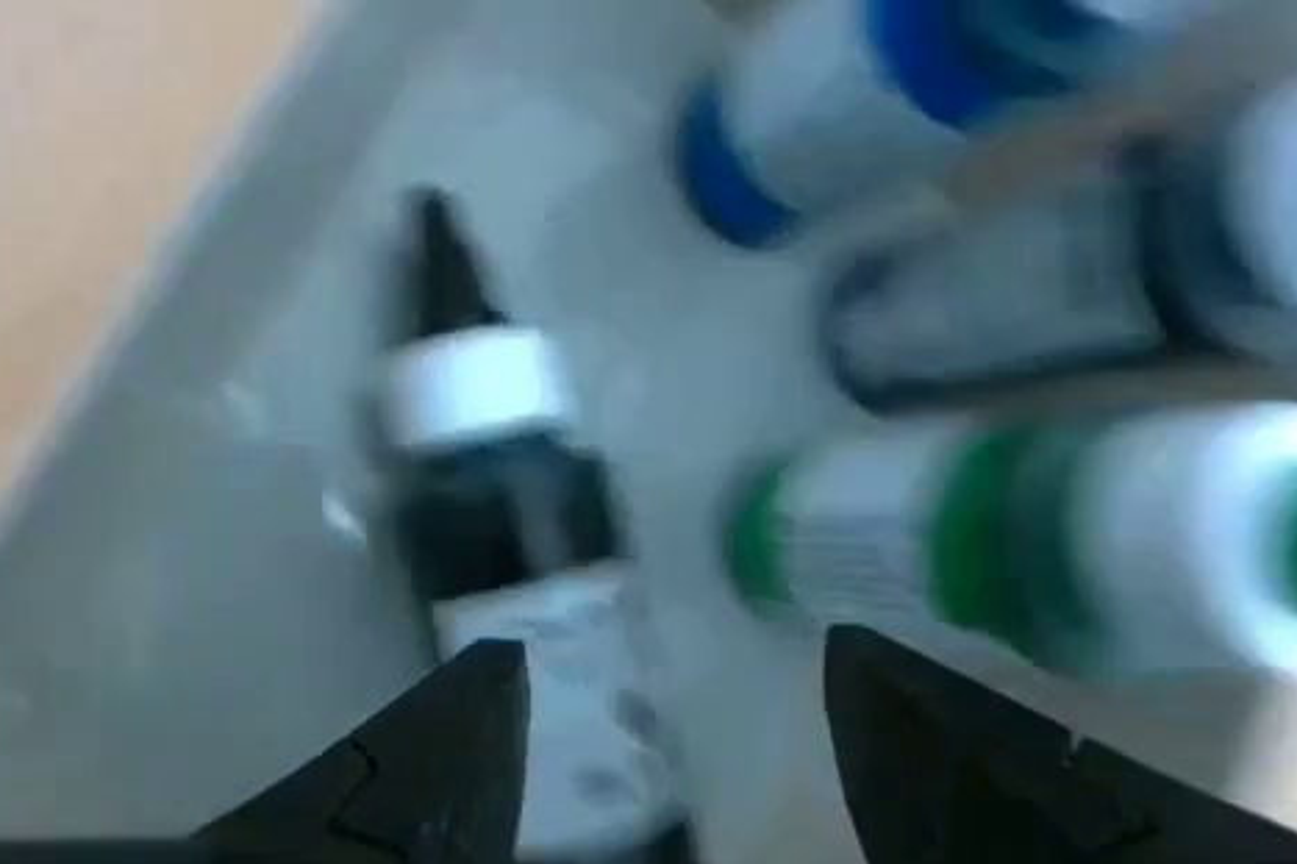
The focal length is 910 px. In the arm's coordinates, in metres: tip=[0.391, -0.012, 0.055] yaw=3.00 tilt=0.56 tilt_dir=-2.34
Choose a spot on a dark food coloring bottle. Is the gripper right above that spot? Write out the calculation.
Dark food coloring bottle: at (506, 512)
Where the gripper would land: (612, 647)
Gap right in the image ≈ -0.016 m
Gap up in the image ≈ 0.019 m
Image right, in the arm's axes = (cos(yaw), sin(yaw)) = (cos(3.00), sin(3.00)) = (-0.990, 0.141)
Image up, in the arm's axes = (-sin(yaw), cos(yaw)) = (-0.141, -0.990)
Move = gap right * image right + gap up * image up = -0.016 * (-0.990, 0.141) + 0.019 * (-0.141, -0.990) = (0.013, -0.021) m
Target = tip + move = (0.391, -0.012) + (0.013, -0.021) = (0.404, -0.033) m
Length of the move = sqrt(0.013^2 + (-0.021)^2) = 0.025 m
Lined up (within 0.02 m)? 0.025 >= 0.02, so no
